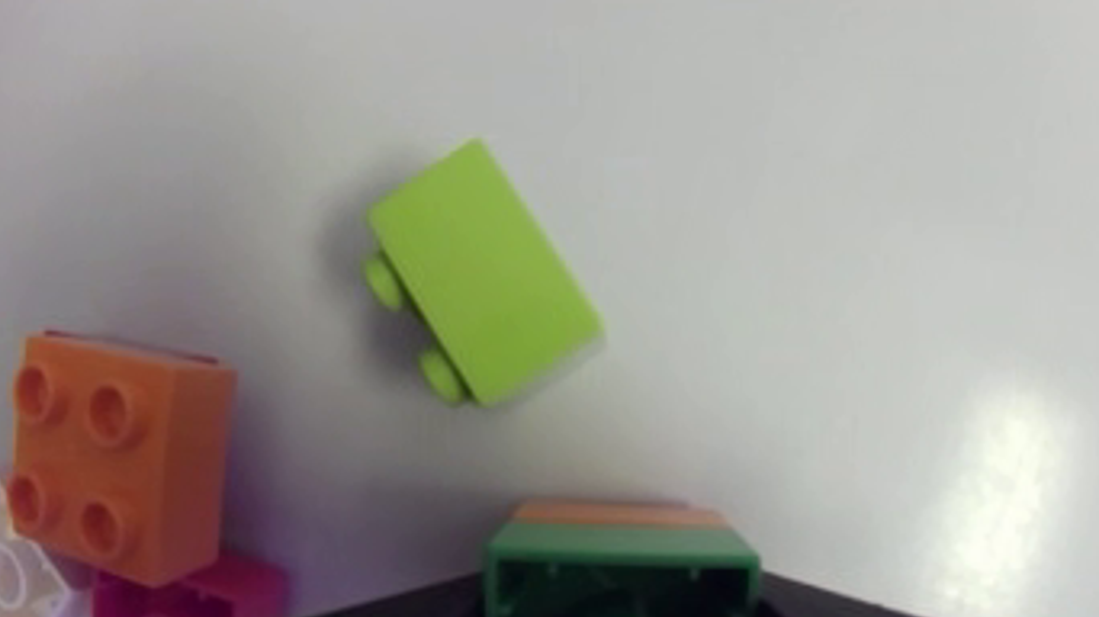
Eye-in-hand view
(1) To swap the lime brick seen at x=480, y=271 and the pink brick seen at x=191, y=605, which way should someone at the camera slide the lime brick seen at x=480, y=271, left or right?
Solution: left
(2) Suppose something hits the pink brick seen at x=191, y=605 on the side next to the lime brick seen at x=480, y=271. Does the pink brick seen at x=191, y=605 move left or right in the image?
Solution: left
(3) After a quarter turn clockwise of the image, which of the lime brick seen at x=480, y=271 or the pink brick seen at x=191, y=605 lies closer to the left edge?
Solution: the pink brick
